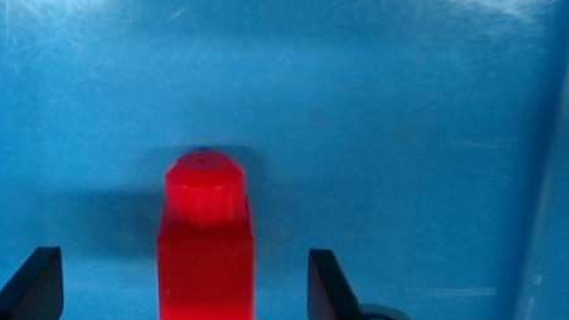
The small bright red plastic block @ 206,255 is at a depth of 0.153 meters.
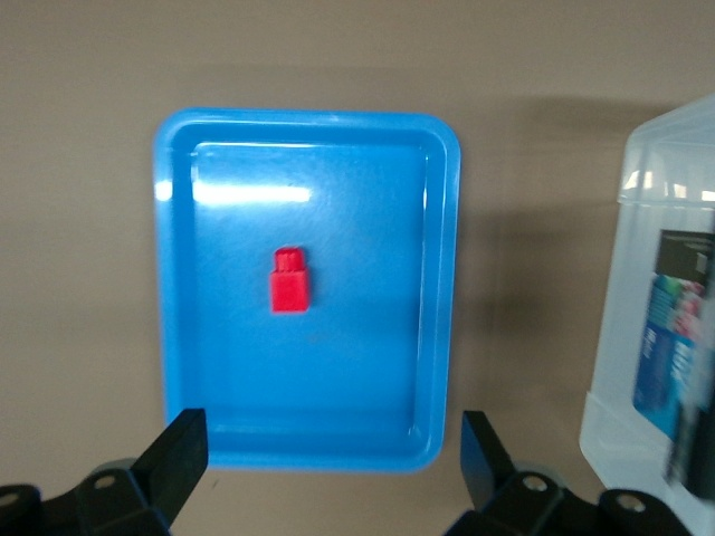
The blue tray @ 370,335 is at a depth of 0.423 meters.
